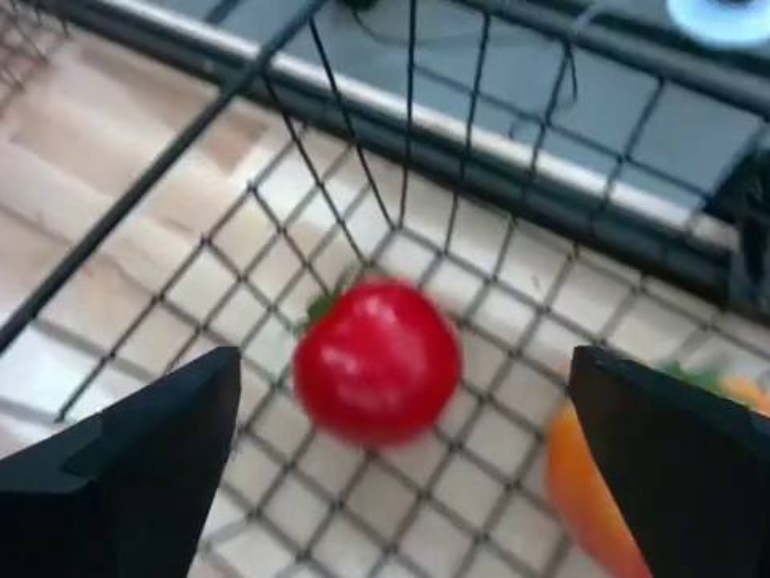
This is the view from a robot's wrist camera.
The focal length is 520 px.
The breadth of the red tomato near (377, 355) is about 6.1 centimeters.
